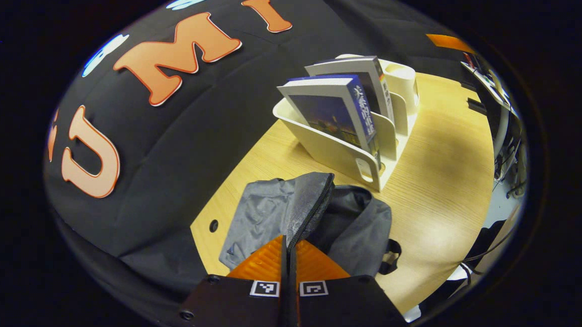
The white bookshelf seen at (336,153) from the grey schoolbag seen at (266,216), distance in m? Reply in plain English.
The grey schoolbag seen at (266,216) lies at a distance from the white bookshelf seen at (336,153) of about 0.241 m.
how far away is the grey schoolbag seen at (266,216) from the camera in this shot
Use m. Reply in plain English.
Looking through the camera, the grey schoolbag seen at (266,216) is about 0.375 m away.
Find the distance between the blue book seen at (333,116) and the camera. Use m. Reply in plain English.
The depth of the blue book seen at (333,116) is 0.243 m.
